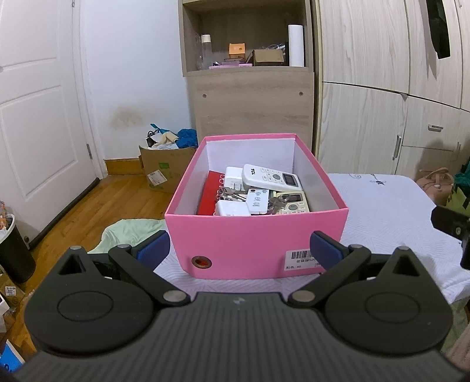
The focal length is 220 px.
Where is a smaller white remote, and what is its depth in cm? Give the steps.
Position in the image: (258, 201)
Edges: (245, 200), (268, 202)
Apparent size = sqrt((268 - 245)^2 + (202 - 200)^2) = 23 px
Real size: about 3.9 cm
Depth = focal length * real size / apparent size = 220 * 3.9 / 23 = 37.3 cm
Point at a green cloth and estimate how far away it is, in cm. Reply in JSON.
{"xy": [129, 232], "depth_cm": 79.6}
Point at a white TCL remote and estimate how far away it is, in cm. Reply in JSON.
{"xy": [272, 178], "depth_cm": 42.4}
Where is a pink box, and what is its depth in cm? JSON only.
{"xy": [256, 244], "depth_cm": 23.8}
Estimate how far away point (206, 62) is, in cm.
85.5
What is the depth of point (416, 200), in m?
0.378
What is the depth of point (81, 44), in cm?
94.9
